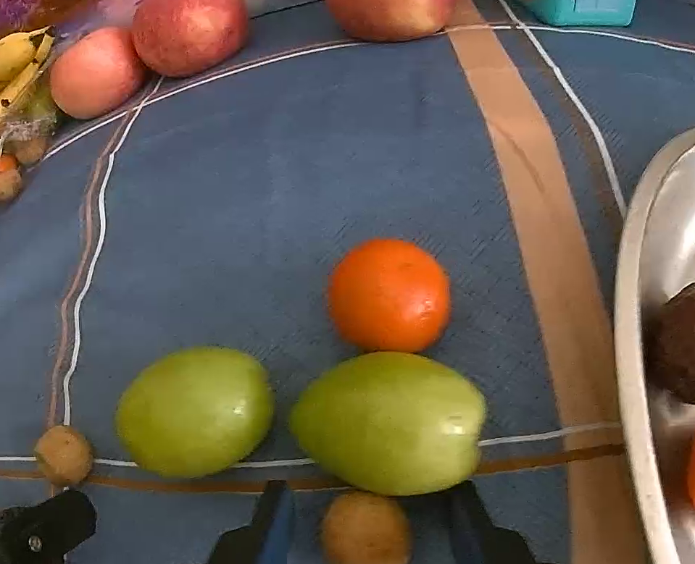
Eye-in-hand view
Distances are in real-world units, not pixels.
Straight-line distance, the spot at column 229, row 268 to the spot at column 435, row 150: 9.2 cm.
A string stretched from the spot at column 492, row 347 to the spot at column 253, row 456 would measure 8.4 cm.
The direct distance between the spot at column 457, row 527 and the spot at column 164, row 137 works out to 23.1 cm.
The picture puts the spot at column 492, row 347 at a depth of 13.2 cm.
